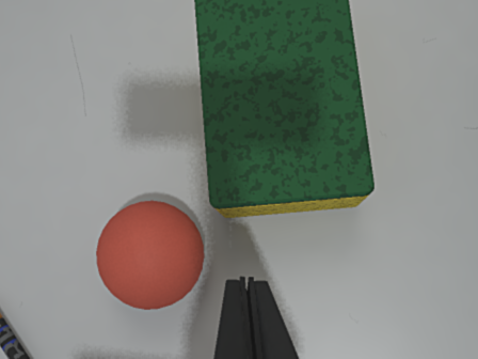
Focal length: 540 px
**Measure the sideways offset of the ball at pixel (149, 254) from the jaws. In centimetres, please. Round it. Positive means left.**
3

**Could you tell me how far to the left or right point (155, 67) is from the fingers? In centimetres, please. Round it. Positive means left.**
3

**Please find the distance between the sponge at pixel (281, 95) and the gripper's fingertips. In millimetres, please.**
82

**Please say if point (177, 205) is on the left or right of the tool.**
left

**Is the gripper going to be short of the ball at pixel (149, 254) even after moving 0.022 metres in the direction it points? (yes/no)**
yes

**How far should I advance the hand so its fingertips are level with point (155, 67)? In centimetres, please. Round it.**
13

